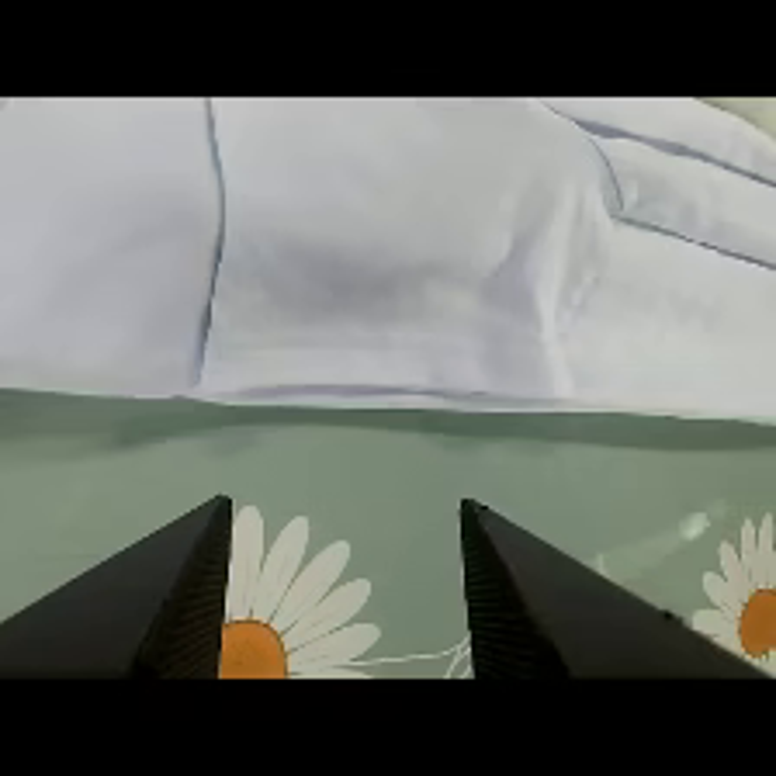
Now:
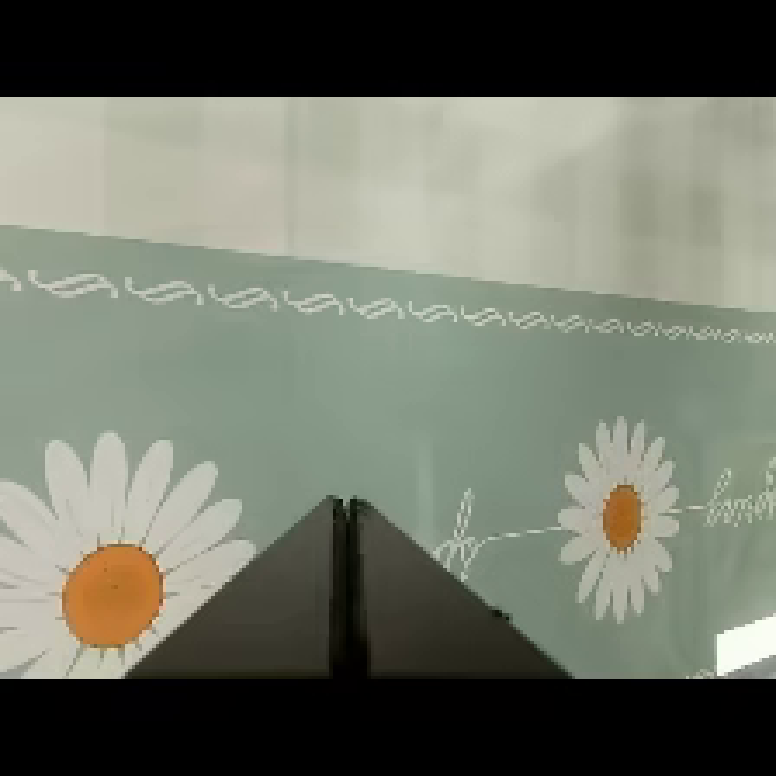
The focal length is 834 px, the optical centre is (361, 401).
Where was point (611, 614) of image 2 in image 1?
hidden
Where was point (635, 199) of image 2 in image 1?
out of view
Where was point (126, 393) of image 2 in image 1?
[270, 467]
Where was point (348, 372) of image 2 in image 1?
[490, 455]
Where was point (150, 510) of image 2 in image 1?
[282, 588]
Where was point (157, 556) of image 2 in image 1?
[284, 633]
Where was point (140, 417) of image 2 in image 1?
[281, 492]
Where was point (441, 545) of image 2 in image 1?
hidden
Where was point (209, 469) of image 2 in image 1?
[342, 548]
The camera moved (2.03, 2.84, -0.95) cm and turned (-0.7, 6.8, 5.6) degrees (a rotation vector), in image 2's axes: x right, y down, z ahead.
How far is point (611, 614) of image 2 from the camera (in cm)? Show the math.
Same point in image 1: hidden, so can't triangulate
Estimated depth ≈ 48.1 cm
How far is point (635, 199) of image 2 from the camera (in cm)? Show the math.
Same point in image 1: out of view, so can't triangulate
Estimated depth ≈ 49.8 cm
